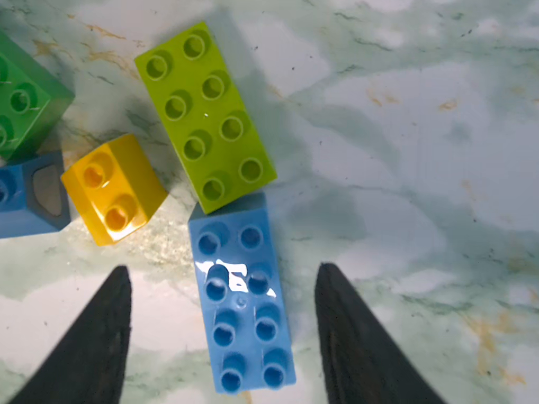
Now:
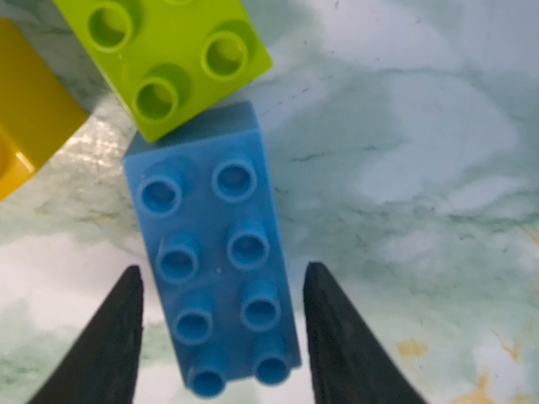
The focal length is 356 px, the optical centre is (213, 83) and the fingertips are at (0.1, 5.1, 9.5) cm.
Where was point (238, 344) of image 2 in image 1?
[251, 354]
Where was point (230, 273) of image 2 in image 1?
[247, 300]
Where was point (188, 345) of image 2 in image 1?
[219, 350]
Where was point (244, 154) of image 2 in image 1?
[257, 222]
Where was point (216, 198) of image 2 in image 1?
[239, 248]
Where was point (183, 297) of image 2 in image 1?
[217, 316]
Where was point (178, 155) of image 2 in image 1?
[220, 221]
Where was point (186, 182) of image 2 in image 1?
[223, 237]
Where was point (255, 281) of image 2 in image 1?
[263, 308]
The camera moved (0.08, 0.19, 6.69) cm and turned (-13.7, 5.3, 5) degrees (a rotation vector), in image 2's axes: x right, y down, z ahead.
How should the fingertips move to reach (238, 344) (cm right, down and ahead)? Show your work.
Match in image 1: (251, 354)
Lens distortion: small
Without the rotation = (251, 354) rotated by (13.7, -5.3, -5) degrees = (232, 235)
Shift in y = 235 - 344 = -109 px
Pixels from centre = 235 - 83 = 152 px
Depth = (focal length × move down - pixels from centre × move ahead) / shift = (356 × 0.19 - 152 × 6.69) / (-109) = (67.64 - 1016.88) / (-109) = -949.24 / (-109) = 8.7 cm
Right of the camera ≈ 0.6 cm
Down from the camera ≈ 6.0 cm
Offset = (right, down, depth) - fingertips = (0.6, 6.0, 8.7) - (0.1, 5.1, 9.5) = (0.5, 0.9, -0.8) cm
Between the fingers? yes
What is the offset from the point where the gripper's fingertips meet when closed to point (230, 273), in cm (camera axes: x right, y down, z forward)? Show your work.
Match in image 1: (247, 300)
Lens distortion: small, but non-square pixels can throw off triangulation
Estimated depth ≈ 8.1 cm
Right of the camera ≈ 0.4 cm
Down from the camera ≈ 4.0 cm
Offset = (right, down, depth) - fingertips = (0.4, 4.0, 8.1) - (0.1, 5.1, 9.5) = (0.3, -1.1, -1.4) cm
Between the fingers? maybe
